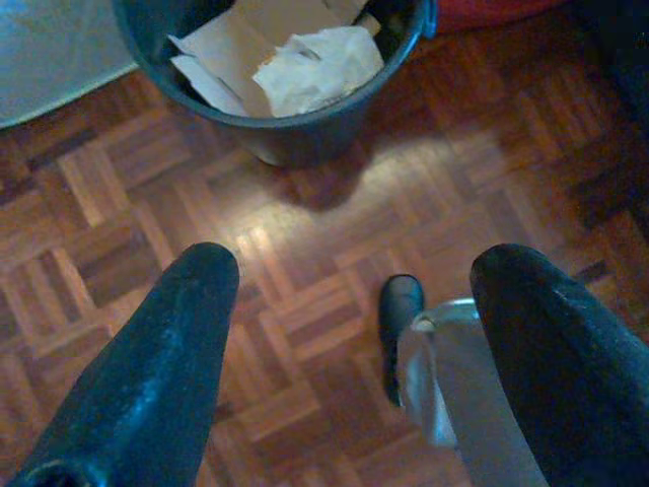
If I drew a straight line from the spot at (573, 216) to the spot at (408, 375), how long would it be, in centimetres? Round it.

46 cm

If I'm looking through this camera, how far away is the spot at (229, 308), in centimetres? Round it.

9 cm

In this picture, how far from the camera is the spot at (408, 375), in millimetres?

342 mm

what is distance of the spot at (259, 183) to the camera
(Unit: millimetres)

646 mm

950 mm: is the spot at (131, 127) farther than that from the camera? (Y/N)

N

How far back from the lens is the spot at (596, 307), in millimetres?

69 mm

